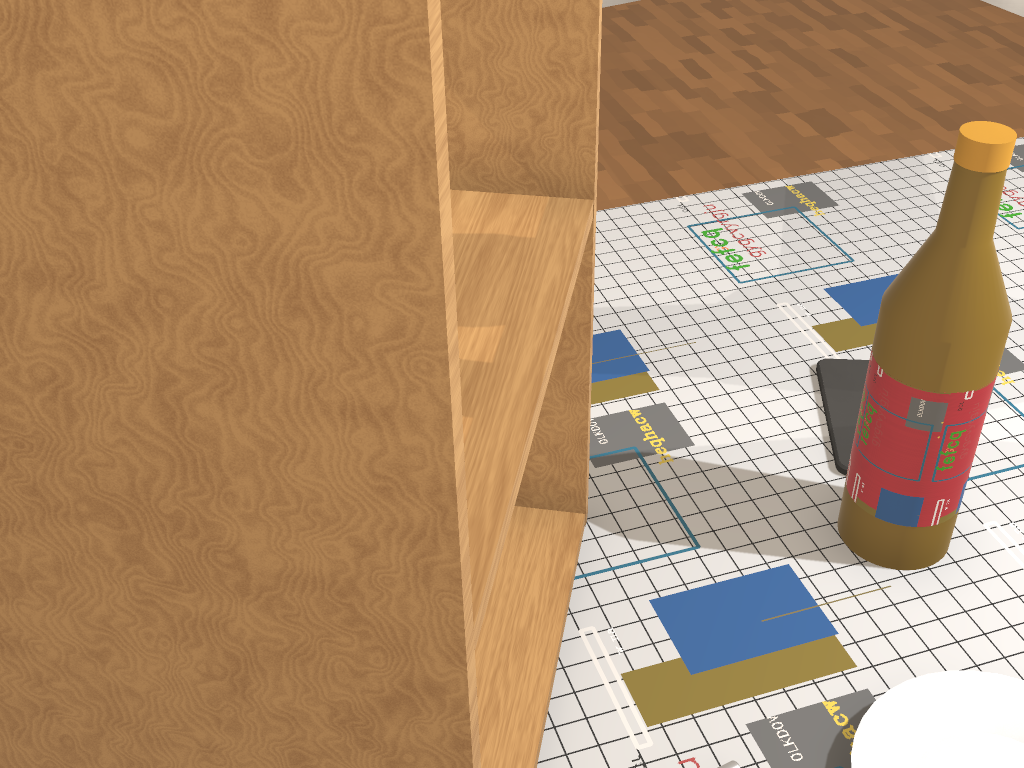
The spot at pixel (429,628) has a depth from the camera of 16.1in.
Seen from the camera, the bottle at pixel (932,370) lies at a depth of 27.8in.
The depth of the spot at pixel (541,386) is 21.4in.
